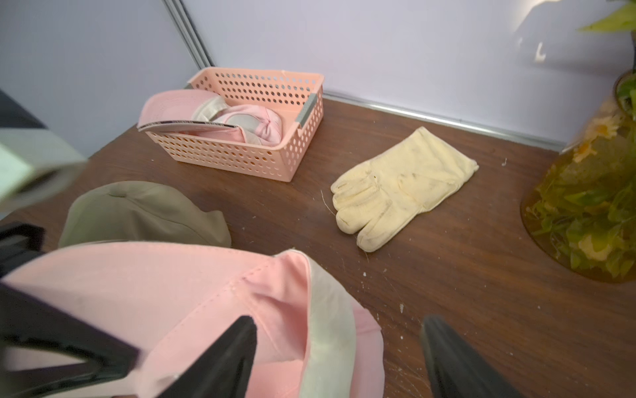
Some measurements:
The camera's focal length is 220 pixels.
- the khaki cap near x=137, y=213 left-right offset (centimetres; use signs: + is left): +22.8
- distance, fingertips to the pink perforated basket near x=241, y=159 (centimetres): 34.2
- the khaki cap near x=137, y=213 depth estimate (centimetres): 26.2
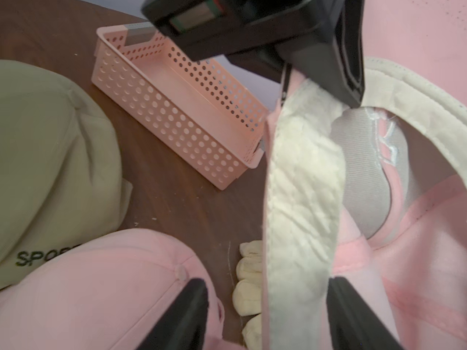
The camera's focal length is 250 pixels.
- the cream sweatband near x=300, y=195 left-right offset (centimetres; use signs: + is left): -1.6
- the cream sweatband near x=300, y=195 depth estimate (centimetres): 9.3
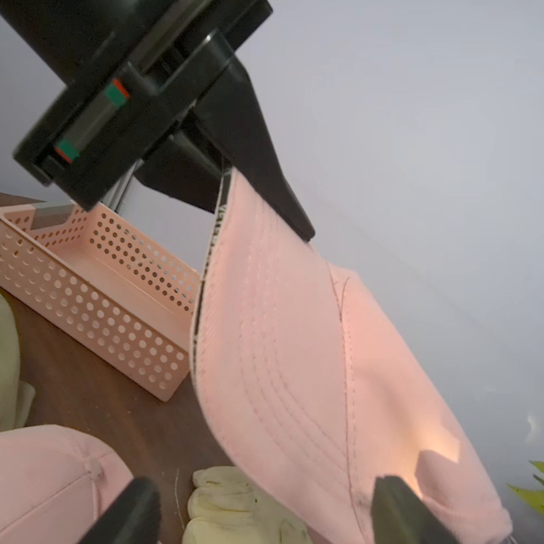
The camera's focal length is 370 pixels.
- the hanging cap near x=287, y=364 left-right offset (centimetres; positive means left): -1.4
- the hanging cap near x=287, y=364 depth estimate (centimetres): 13.9
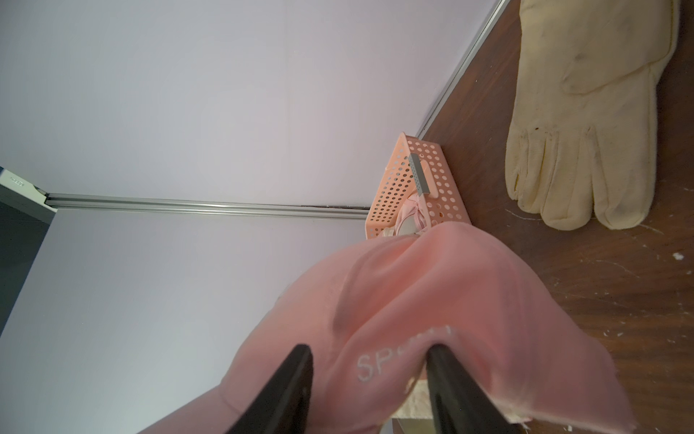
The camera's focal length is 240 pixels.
- the cream glove near x=586, y=112 left-right offset (centimetres; use signs: + is left): -20.2
- the cream glove near x=586, y=112 depth estimate (centimetres): 21.7
